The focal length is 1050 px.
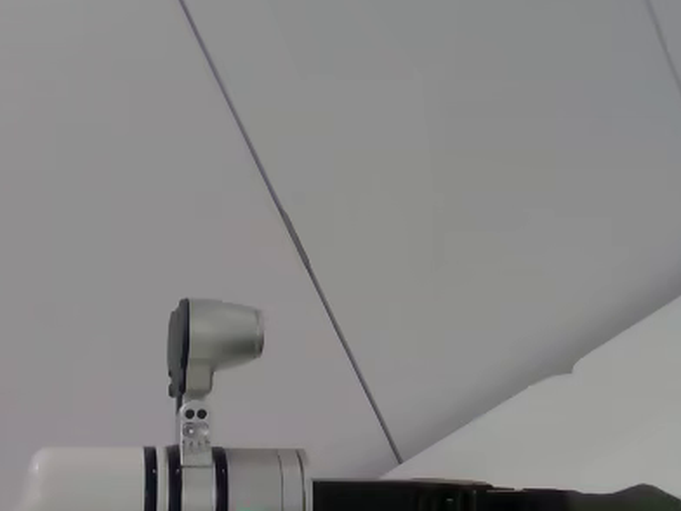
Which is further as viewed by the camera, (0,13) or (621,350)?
(621,350)

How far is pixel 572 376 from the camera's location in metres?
0.868

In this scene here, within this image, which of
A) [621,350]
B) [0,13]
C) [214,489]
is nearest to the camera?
[214,489]

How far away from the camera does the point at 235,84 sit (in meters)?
0.818

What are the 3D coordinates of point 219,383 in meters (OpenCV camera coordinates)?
(-0.096, 0.102, 0.833)

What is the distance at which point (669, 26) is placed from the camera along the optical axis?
93.0 centimetres

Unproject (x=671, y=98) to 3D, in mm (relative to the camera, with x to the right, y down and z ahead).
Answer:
(292, -139, 937)

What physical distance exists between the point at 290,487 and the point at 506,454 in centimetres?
29.5

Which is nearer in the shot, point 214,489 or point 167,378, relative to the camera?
point 214,489

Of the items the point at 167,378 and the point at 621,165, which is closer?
the point at 167,378

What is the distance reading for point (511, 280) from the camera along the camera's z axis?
0.905m

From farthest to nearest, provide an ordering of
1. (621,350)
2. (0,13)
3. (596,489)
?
1. (621,350)
2. (0,13)
3. (596,489)

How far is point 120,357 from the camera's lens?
80.7cm

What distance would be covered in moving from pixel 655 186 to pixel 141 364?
1.559ft

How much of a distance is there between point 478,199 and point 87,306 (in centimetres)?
33.3

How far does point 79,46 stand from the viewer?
0.781 meters

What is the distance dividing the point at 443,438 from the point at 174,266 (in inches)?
10.82

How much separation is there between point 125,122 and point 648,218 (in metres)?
0.464

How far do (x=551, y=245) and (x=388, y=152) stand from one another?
0.171m

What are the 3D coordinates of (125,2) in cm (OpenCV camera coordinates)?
(-15.9, -18.7, 78.8)

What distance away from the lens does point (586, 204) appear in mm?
920

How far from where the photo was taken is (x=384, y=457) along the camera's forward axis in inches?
34.83

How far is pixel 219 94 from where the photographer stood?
815 mm
